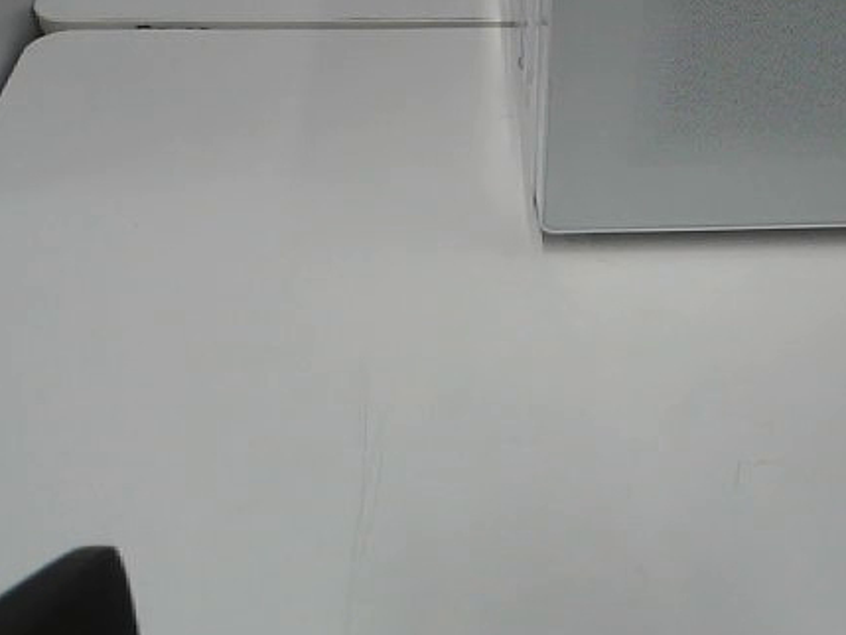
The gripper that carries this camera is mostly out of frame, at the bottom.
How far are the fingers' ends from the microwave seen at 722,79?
About 40 centimeters.

